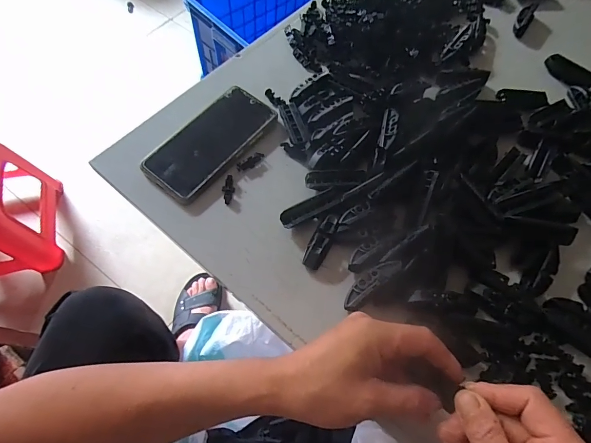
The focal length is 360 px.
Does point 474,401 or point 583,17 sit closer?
point 474,401

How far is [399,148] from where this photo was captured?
0.413m

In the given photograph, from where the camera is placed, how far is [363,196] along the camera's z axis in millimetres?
396

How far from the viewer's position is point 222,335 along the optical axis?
49.7 centimetres

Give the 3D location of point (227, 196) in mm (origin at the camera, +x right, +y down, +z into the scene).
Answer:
(-78, -29, 404)

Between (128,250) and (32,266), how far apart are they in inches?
8.49

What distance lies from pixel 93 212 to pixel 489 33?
3.138 ft

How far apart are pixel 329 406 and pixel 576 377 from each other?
0.862 ft

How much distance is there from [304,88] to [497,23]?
0.355 metres

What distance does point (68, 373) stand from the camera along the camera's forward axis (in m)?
0.282

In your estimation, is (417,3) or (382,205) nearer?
(382,205)

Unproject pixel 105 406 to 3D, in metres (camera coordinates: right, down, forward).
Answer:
(-0.144, 0.141, 0.271)

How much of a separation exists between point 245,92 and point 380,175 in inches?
7.94

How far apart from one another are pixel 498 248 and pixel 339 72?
0.971 ft

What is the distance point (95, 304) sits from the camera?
373 millimetres

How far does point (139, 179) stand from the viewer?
1.334 ft

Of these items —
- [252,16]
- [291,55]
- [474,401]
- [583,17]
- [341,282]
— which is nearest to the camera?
[474,401]

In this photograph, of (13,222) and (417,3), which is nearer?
(417,3)

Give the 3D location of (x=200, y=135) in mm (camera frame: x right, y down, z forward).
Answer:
(-112, -101, 419)

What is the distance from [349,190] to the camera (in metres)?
0.399

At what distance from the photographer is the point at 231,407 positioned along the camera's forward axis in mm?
267

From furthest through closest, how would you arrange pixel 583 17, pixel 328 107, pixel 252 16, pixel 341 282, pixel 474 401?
pixel 252 16, pixel 583 17, pixel 328 107, pixel 341 282, pixel 474 401

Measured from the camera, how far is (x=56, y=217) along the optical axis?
2.955 ft
